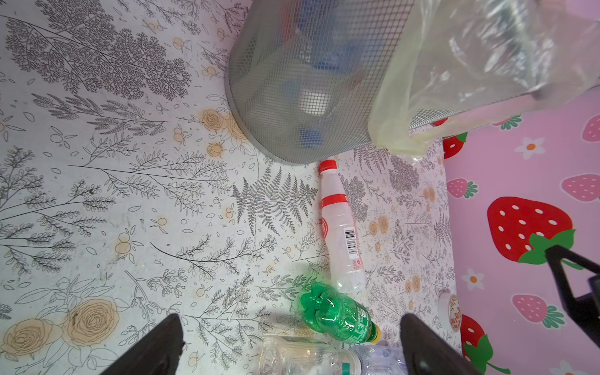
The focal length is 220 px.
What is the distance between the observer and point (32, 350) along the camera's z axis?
0.176 metres

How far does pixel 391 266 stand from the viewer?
1.658ft

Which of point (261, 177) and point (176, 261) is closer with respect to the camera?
point (176, 261)

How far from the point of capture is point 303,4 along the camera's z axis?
0.186 meters

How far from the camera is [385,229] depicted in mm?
512

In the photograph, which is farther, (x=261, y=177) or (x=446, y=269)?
(x=446, y=269)

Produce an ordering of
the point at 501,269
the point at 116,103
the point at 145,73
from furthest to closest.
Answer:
the point at 501,269
the point at 145,73
the point at 116,103

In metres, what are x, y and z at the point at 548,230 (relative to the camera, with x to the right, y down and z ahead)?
(0.663, 0.108, 0.613)

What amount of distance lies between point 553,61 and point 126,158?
341 mm

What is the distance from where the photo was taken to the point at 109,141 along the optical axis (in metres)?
0.234

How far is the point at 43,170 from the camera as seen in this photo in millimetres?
200

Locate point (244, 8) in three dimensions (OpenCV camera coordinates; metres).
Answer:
(-0.090, -0.271, 0.374)

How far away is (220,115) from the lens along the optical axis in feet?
1.032

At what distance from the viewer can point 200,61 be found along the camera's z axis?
0.311m

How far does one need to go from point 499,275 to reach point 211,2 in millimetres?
939

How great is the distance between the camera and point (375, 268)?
47.1 centimetres

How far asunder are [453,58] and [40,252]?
34.1cm

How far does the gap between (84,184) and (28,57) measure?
0.392ft

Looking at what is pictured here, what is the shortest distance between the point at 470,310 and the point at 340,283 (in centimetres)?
64.5

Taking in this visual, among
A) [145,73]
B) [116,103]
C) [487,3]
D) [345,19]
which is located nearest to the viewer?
[487,3]

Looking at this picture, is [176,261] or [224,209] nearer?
[176,261]

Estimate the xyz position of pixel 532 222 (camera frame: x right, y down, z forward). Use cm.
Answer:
(64.8, 9.2, 64.0)

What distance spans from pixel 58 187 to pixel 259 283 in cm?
23.8
